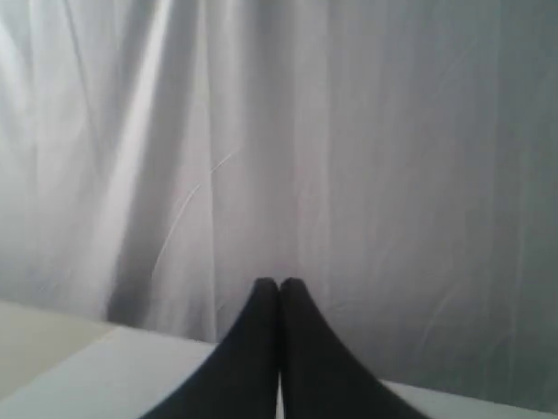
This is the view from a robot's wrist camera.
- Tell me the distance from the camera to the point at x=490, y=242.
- 75.1 cm.
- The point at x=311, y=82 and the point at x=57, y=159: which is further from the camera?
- The point at x=57, y=159.
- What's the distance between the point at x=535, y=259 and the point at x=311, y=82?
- 46.5 cm.
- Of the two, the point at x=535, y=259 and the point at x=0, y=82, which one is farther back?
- The point at x=0, y=82.
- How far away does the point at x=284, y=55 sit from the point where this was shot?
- 79.1 cm.
